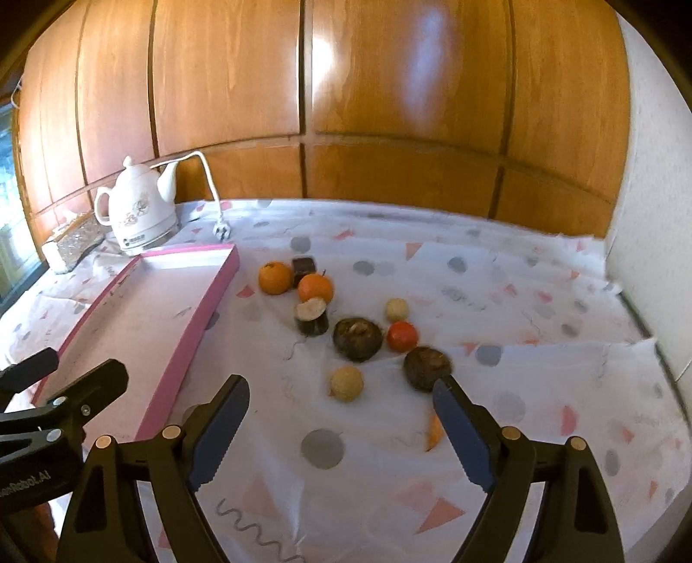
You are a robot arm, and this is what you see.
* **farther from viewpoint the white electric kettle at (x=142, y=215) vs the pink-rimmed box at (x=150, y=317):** white electric kettle
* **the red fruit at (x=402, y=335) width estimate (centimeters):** 3.0
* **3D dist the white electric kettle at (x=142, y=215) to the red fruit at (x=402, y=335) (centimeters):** 49.1
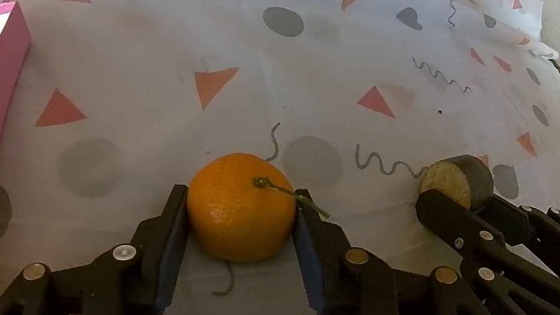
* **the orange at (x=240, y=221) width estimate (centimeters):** 3.7
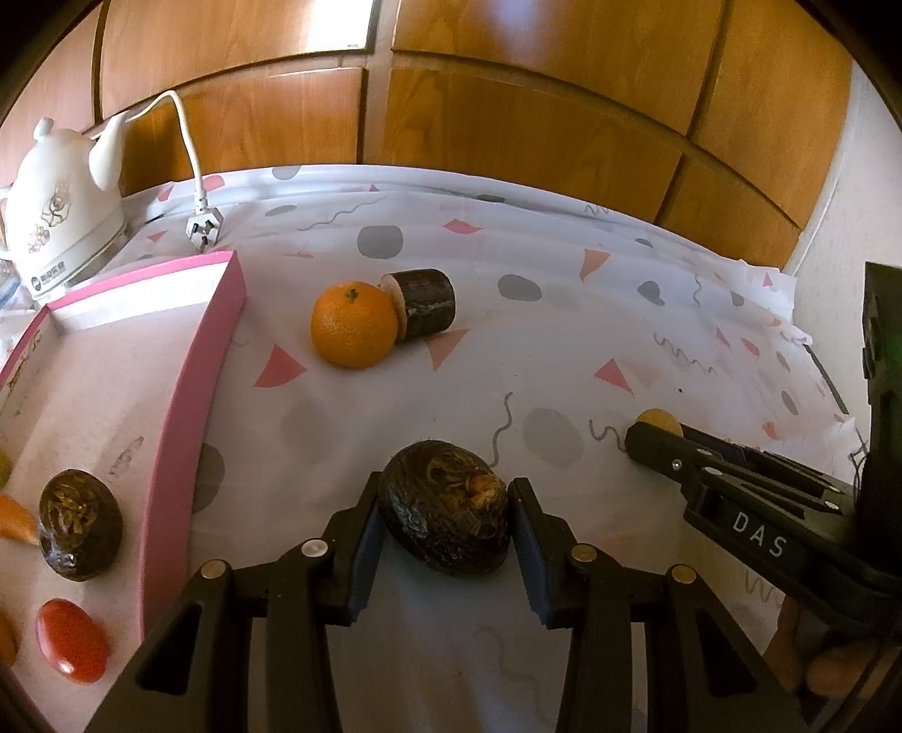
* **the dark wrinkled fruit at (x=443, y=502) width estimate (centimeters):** 3.8
